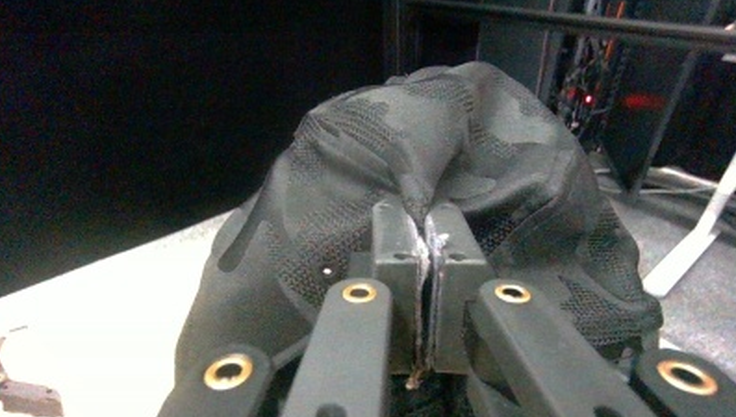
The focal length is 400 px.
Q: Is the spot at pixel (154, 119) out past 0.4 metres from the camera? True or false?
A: true
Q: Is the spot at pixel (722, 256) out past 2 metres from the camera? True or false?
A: false
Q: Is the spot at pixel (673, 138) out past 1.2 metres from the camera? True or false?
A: true
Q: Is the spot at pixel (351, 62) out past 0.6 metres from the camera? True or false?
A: true
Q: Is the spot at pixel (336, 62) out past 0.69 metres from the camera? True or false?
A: true
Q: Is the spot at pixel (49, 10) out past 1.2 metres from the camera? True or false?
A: false
